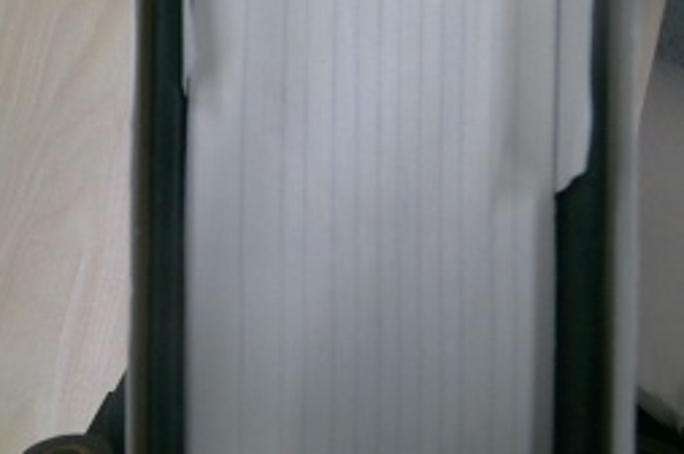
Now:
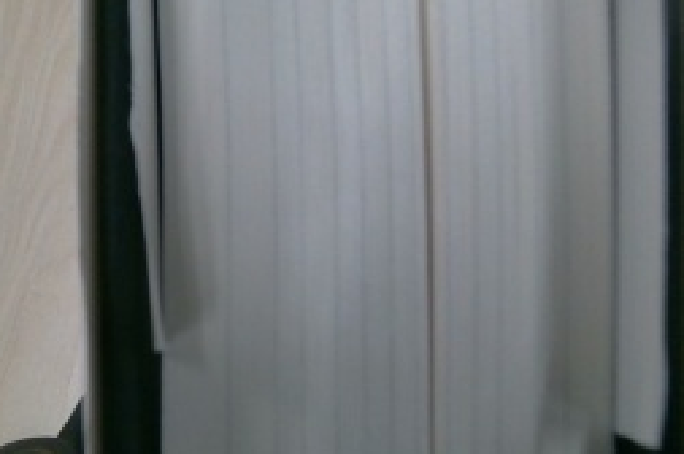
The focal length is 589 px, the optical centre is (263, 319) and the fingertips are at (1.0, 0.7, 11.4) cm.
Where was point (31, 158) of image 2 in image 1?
[31, 111]
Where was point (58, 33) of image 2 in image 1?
out of view
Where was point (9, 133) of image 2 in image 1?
[11, 87]
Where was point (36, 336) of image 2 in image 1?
[30, 284]
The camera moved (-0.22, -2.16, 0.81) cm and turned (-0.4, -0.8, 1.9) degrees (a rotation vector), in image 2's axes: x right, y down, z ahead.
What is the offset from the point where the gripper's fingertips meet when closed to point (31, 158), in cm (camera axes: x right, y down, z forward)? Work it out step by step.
Match in image 1: (31, 111)
Lens distortion: small
Corrected for the turn = (31, 111) rotated by (0.4, 0.8, -1.9) degrees = (33, 115)
Parallax in y = 115 - 158 = -43 px
Pixels from centre = 115 - 319 = -204 px
Depth = (focal length * move down - pixels from centre * move ahead) / parallax = (589 * (-2.16) - (-204) * 0.81) / (-43) = (-1272.24 - (-165.24)) / (-43) = -1107 / (-43) = 25.7 cm
Right of the camera = (x - centre x) * depth / focal length = (31 - 263) * 25.7 / 589 = -10.1 cm
Down from the camera = (y - centre y) * depth / focal length = (158 - 319) * 25.7 / 589 = -7.0 cm
Offset = (right, down, depth) - fingertips = (-10.1, -7.0, 25.7) - (1.0, 0.7, 11.4) = (-11.1, -7.7, 14.3) cm
Between the fingers? no
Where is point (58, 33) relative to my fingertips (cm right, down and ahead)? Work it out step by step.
Match in image 1: out of view, so can't triangulate
Estimated depth: about 25.9 cm
Right of the camera: about -9.1 cm
Down from the camera: about -12.7 cm
Offset = (right, down, depth) - fingertips = (-9.1, -12.7, 25.9) - (1.0, 0.7, 11.4) = (-10.1, -13.4, 14.5) cm
Between the fingers? no
